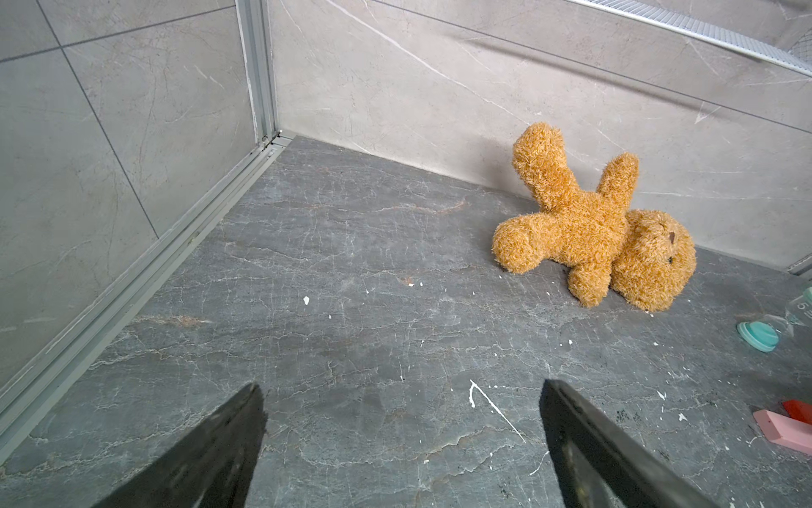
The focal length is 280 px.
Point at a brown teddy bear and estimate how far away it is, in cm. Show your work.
Location: (632, 249)
Opposite edges: (573, 294), (622, 153)
Size in pixels = √((622 - 573)² + (294 - 153)²) = 149 px
Actual size ≈ 20.9 cm
Distance from the camera = focal length · actual size / size in pixels = 280 · 20.9 / 149 = 39.3 cm
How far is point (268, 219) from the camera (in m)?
0.392
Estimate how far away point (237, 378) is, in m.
0.257
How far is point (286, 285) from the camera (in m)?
0.330
